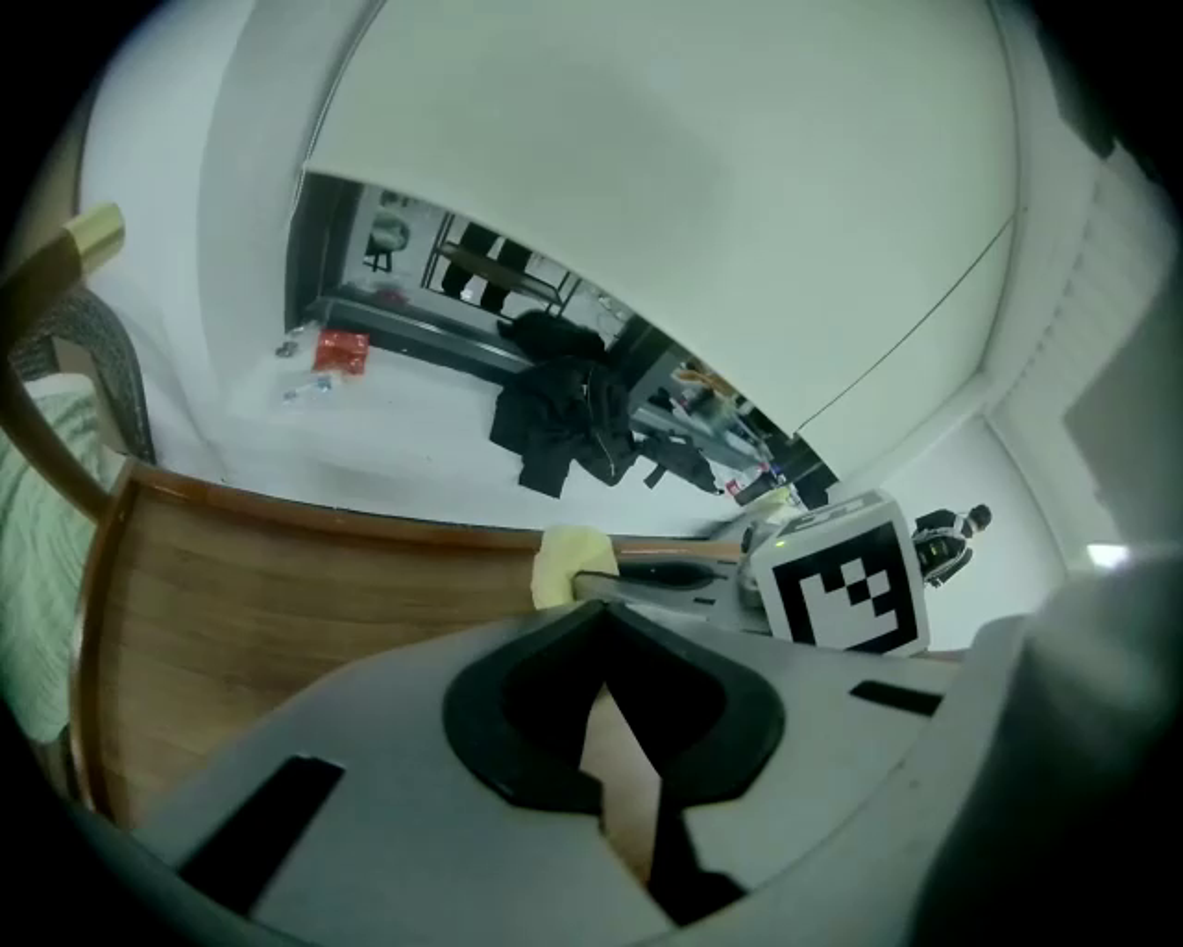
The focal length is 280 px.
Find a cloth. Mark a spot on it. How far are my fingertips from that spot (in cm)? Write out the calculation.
Where the fingertips would meet: at (615, 596), depth ≈ 11.0 cm
Cloth: at (570, 559), depth ≈ 18.6 cm
Forward = object depth − fingertip depth = 18.6 − 11.0 = 7.6 cm
Right of the fingertips ≈ -2.6 cm
Down from the fingertips ≈ 1.0 cm
Distance = √(forward² + right² + down²) = √(7.6² + (-2.6)² + 1.0²) = 8.1 cm
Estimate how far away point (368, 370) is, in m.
0.488
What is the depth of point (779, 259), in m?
0.489
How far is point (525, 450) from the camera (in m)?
0.615
